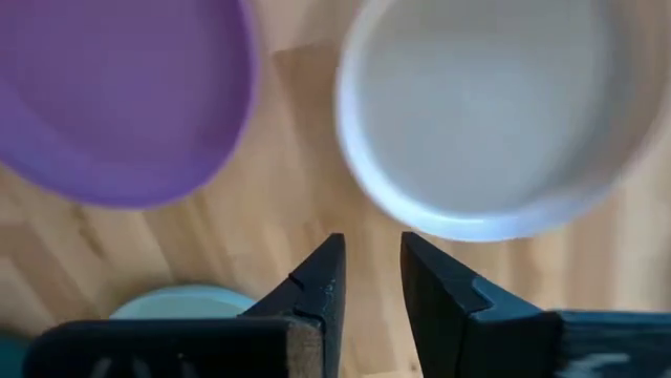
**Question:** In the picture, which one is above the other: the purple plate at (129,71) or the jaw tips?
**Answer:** In the picture, the purple plate at (129,71) is above the jaw tips.

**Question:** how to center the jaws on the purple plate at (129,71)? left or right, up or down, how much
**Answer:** The move is 5.7 in to the left and 2.0 in up.

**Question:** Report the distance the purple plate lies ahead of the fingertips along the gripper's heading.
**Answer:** Roughly 5.0 in ahead of the tips.

